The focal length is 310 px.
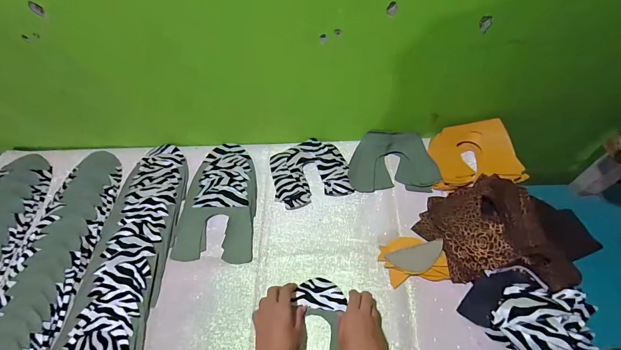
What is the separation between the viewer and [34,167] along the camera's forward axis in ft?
2.442

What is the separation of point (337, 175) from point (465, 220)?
10.19 inches

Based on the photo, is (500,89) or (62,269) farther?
(500,89)

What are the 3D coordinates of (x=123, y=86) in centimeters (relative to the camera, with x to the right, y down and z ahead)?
(-55.1, -26.1, 90.4)

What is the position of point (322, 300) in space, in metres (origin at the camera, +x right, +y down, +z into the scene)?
(0.021, 0.217, 0.532)

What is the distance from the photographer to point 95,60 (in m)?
0.818

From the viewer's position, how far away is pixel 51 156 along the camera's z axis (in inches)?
30.38

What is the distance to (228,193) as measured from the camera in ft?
2.153

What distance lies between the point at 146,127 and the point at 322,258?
0.788 meters

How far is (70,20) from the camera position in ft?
2.386

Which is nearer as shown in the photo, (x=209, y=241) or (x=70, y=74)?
(x=209, y=241)

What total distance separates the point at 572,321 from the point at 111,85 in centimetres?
113.9

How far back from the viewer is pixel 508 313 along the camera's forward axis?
1.523 ft

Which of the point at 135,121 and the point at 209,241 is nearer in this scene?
the point at 209,241

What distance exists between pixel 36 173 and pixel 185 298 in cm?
52.2

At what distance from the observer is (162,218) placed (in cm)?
63.7

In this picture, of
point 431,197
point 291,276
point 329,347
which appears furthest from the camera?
point 431,197

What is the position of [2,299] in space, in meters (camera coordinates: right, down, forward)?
(-0.565, 0.228, 0.562)

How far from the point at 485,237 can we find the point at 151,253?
61.0 cm

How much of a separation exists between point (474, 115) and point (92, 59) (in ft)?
3.171

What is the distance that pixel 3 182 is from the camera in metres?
0.715

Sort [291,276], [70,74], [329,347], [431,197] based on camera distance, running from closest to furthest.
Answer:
[329,347] < [291,276] < [431,197] < [70,74]

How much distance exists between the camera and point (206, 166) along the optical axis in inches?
27.92
